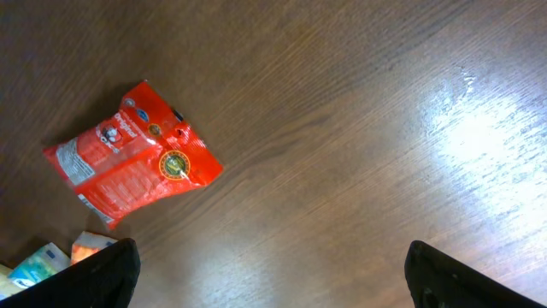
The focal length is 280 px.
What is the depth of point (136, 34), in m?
0.25
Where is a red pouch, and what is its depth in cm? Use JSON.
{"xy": [139, 159], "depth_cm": 25.4}
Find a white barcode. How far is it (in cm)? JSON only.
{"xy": [99, 213], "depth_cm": 29.0}
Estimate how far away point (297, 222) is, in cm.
31.0
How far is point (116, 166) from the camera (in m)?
0.26
